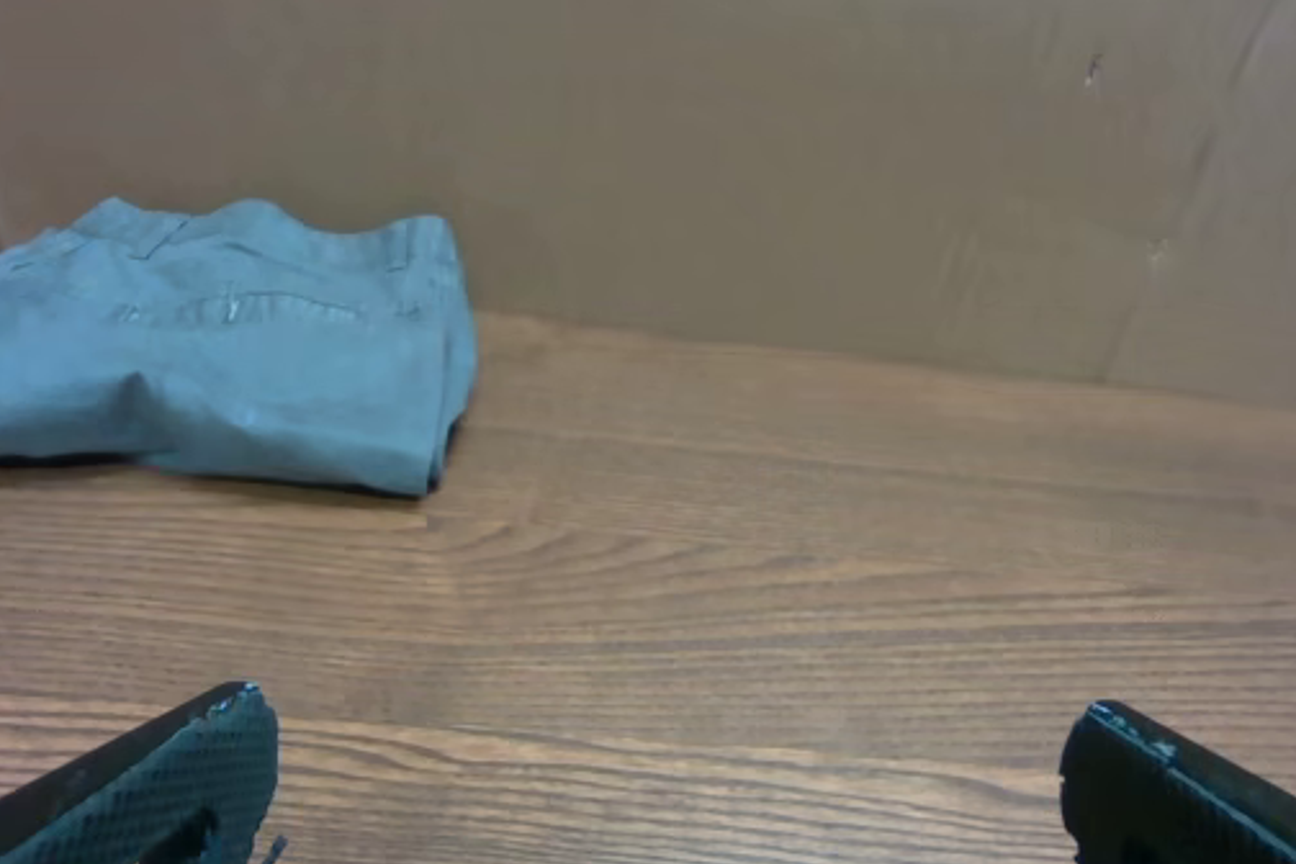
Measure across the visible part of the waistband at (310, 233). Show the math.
Actual span ≈ 23.5 cm
Opposite edges: (75, 222), (453, 241)
Span in the image = √((453 − 75)² + (241 − 222)²) = 378 px
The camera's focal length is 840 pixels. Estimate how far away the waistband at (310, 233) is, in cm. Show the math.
Depth = focal length × actual span / span in the image = 840 × 23.5 / 378 = 52.2 cm
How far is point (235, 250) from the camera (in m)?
0.493
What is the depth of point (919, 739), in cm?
31.5
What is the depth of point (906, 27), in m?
0.507
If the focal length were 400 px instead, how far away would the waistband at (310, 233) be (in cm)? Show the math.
Depth = focal length × actual span / span in the image = 400 × 23.5 / 378 = 24.9 cm
